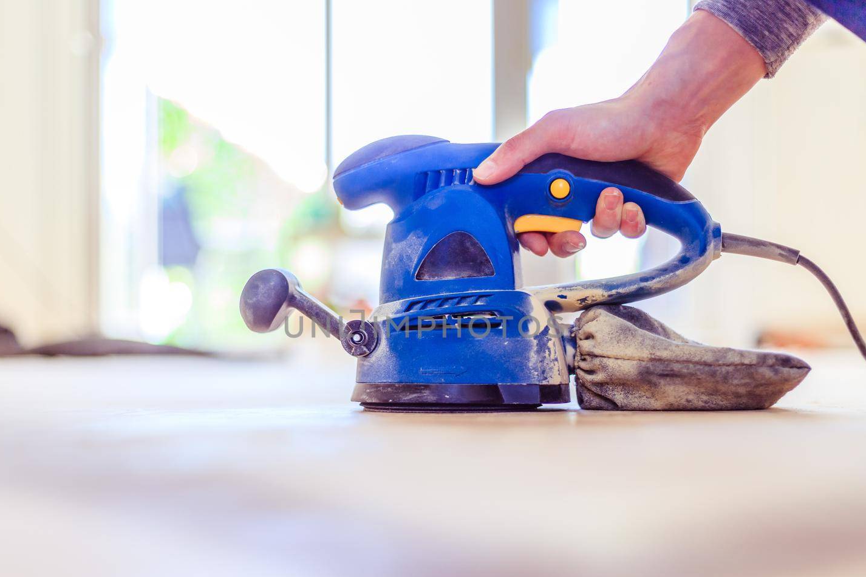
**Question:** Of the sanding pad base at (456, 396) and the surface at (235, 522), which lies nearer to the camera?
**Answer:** The surface at (235, 522).

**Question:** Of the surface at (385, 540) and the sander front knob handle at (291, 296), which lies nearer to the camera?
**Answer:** The surface at (385, 540).

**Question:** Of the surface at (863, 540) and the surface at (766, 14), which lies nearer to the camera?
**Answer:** The surface at (863, 540).

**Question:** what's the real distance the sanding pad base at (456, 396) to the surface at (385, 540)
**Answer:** About 10.4 inches.

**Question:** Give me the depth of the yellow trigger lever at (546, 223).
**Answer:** About 27.2 inches.

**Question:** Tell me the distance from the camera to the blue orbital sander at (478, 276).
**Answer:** About 26.4 inches.

